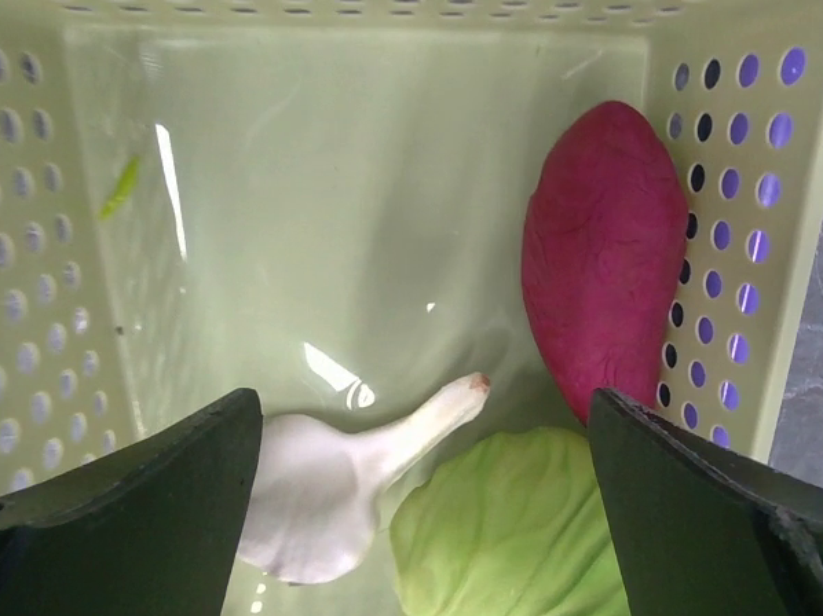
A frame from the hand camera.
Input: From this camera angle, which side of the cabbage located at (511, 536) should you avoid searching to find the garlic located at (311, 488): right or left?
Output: right
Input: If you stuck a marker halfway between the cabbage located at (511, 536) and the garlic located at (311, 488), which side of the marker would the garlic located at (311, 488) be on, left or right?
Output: left
